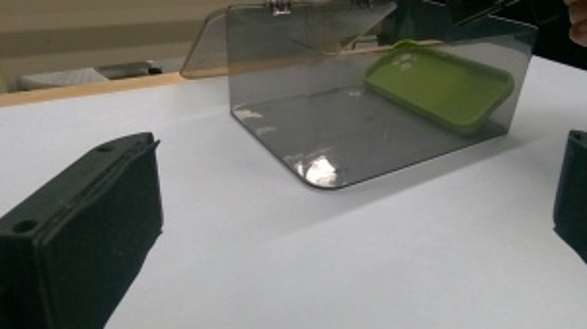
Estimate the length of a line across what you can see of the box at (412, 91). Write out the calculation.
True span ≈ 25.3 cm
Edges: (230, 96), (519, 89)
Span in the image = sqrt((519 - 230)^2 + (96 - 89)^2) = 289 px
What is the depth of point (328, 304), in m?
0.20
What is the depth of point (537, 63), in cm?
62.7
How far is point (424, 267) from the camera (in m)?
0.23
